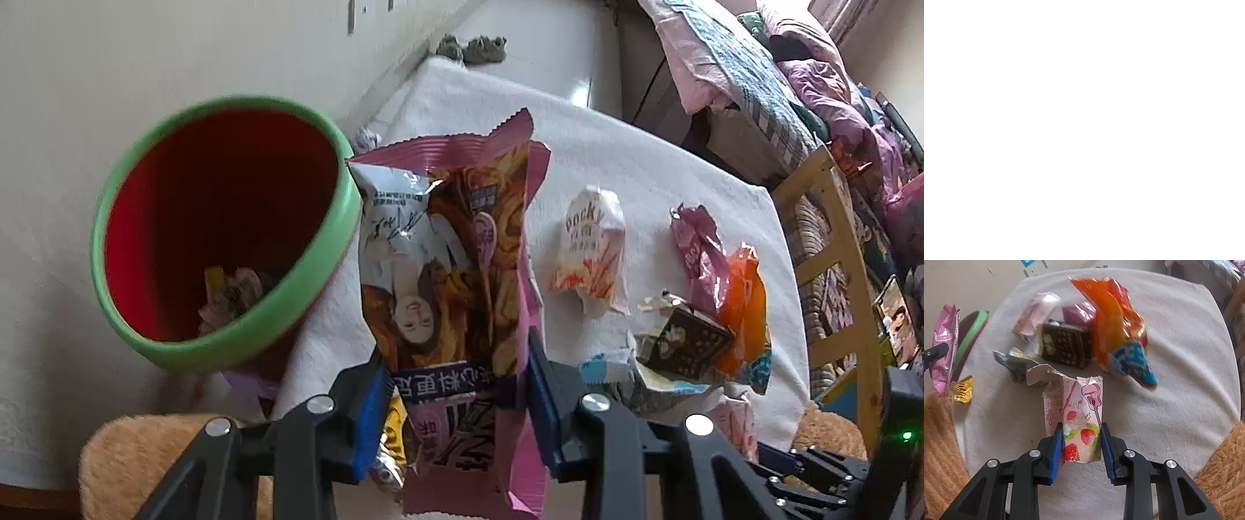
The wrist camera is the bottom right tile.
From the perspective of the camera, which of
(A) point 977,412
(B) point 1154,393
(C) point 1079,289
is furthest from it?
(A) point 977,412

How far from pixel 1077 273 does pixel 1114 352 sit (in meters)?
0.282

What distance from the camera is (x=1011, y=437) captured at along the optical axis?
17.1 cm

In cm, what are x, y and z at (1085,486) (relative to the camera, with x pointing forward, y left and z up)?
(13.3, -0.2, -11.0)

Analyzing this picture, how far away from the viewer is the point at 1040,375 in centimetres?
12.8

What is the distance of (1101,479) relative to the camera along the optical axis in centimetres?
13.3

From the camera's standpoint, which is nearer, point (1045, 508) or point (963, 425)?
point (1045, 508)

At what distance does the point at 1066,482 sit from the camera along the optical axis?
13.9cm

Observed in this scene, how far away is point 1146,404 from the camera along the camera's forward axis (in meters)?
0.147

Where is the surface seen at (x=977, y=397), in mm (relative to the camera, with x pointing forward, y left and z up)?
(208, 199, -13)

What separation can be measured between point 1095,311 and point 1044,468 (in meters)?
0.146

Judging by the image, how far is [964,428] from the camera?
0.197 m

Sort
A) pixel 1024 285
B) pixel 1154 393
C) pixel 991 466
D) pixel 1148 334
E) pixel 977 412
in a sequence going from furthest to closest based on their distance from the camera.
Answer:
pixel 1024 285, pixel 977 412, pixel 1148 334, pixel 1154 393, pixel 991 466

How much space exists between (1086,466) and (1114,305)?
0.172 meters

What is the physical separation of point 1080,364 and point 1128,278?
23.2 centimetres

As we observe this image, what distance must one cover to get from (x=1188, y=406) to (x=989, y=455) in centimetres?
28.7

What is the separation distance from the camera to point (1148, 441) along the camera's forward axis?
0.442 feet

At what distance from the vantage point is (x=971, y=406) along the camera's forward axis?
0.679 feet

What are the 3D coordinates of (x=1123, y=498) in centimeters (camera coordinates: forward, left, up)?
(12.0, -4.5, -12.2)

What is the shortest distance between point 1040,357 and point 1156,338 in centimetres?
16.4

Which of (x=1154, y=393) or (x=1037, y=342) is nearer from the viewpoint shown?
(x=1154, y=393)

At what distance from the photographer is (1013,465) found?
0.065 metres

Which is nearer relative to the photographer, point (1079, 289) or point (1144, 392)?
point (1079, 289)
